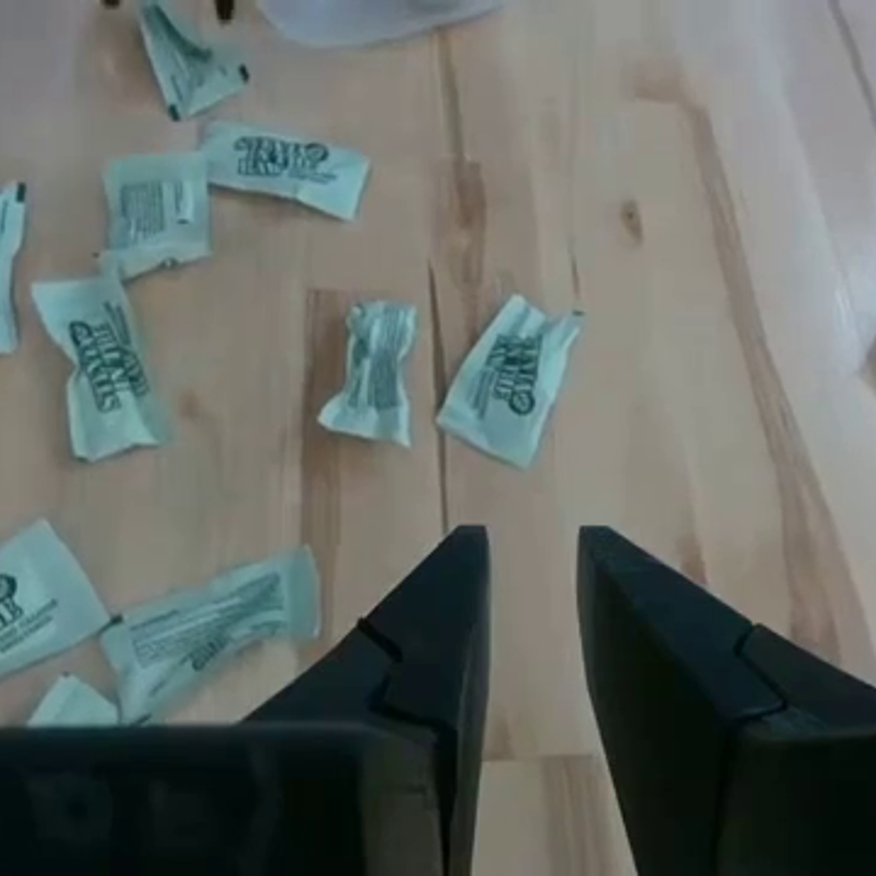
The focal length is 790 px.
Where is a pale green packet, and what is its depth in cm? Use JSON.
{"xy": [266, 161], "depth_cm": 28.3}
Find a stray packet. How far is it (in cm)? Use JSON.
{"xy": [27, 609], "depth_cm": 21.2}
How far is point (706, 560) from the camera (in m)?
0.262
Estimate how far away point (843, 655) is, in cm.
25.8
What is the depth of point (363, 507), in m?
0.245
